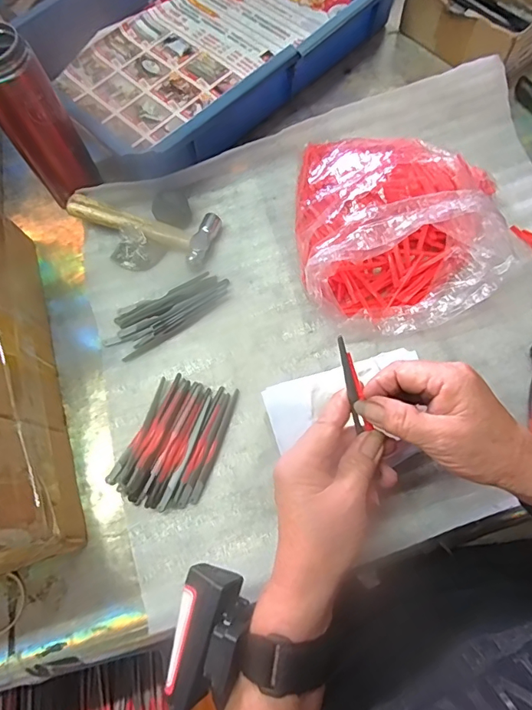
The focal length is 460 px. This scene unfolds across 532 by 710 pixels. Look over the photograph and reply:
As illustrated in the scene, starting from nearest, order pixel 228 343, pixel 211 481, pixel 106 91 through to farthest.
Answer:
pixel 211 481
pixel 228 343
pixel 106 91

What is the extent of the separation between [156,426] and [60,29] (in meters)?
0.530

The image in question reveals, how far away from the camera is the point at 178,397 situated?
41.2 cm

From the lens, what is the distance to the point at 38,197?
0.513 m

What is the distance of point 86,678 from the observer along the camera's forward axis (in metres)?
0.573

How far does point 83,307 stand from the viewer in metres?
0.458

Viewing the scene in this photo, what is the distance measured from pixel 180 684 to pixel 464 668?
0.506ft

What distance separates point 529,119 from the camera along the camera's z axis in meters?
0.518

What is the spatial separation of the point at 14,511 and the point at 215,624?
15.1cm

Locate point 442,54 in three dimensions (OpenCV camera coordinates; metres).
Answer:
(0.222, -0.377, 0.555)

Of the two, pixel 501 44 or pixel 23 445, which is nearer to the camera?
pixel 23 445

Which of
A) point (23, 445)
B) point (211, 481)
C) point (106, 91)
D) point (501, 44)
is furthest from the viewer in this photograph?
point (106, 91)

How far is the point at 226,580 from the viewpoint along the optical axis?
0.293m

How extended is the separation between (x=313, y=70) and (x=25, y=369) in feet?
1.475

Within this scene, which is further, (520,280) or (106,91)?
(106,91)

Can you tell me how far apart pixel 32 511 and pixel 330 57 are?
1.820 ft

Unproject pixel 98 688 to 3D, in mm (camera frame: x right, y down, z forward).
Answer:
(-201, 398, 568)

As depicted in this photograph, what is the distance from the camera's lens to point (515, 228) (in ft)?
1.519

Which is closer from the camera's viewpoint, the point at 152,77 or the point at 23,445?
the point at 23,445

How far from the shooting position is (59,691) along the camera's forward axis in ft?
1.877

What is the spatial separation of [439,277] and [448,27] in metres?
0.338

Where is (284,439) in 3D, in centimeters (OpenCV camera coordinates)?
(1.5, 6.6, 36.4)

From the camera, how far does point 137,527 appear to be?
385 mm
